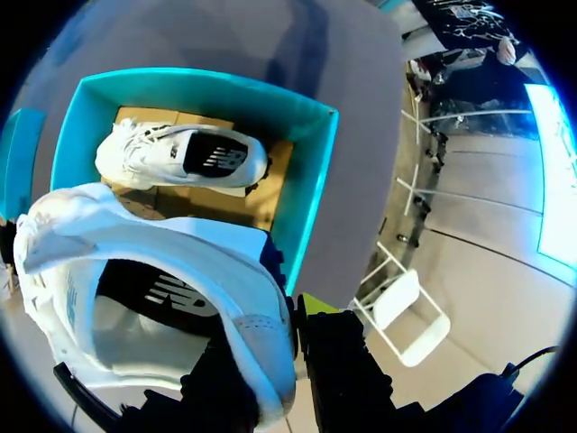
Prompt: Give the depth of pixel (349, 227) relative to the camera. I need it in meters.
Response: 0.375 meters.

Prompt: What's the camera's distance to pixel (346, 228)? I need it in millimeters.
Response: 373 millimeters.

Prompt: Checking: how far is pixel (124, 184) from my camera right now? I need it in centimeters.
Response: 21.0 centimeters.

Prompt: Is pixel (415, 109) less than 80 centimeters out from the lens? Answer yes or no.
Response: No.

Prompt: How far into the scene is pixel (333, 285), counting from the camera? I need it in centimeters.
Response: 39.4 centimeters.

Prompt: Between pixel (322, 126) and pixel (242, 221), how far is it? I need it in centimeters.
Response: 19.5 centimeters.

